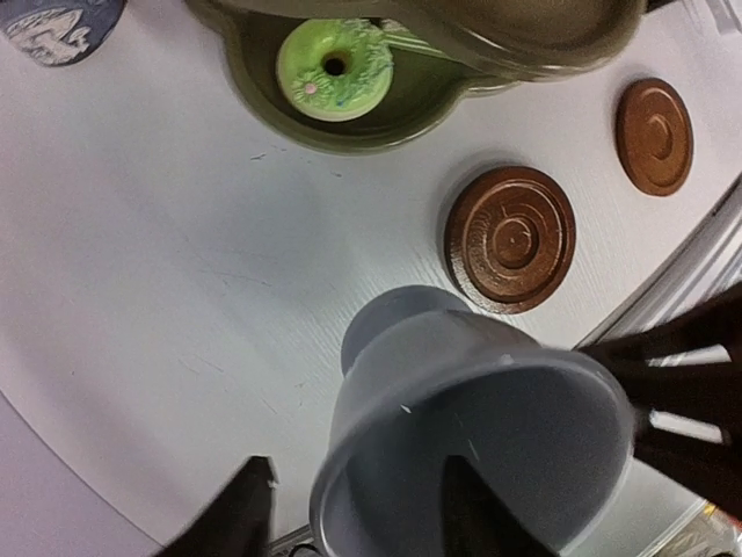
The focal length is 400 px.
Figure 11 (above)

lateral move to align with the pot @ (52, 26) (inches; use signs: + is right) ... -7.3
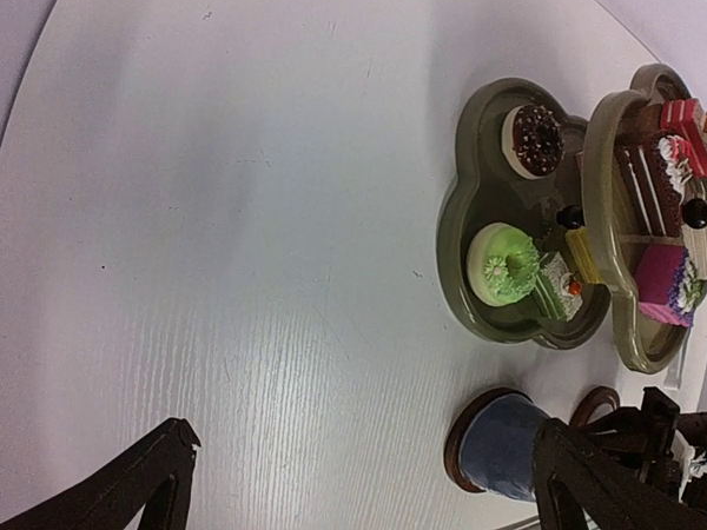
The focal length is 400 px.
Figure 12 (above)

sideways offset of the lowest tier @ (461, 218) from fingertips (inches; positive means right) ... 3.0
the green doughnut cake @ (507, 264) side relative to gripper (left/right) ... right
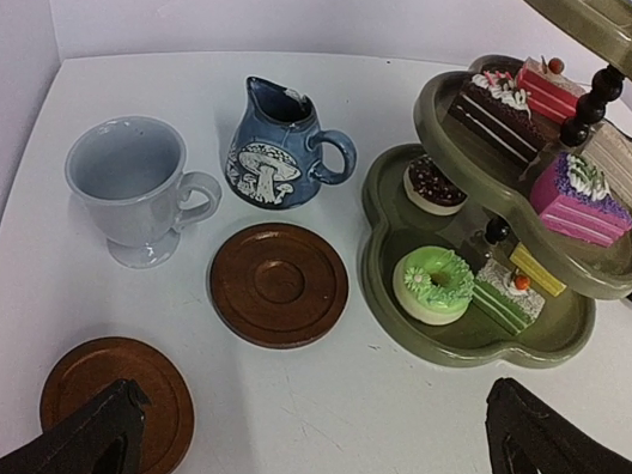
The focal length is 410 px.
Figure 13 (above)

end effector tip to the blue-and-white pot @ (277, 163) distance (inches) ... 10.3
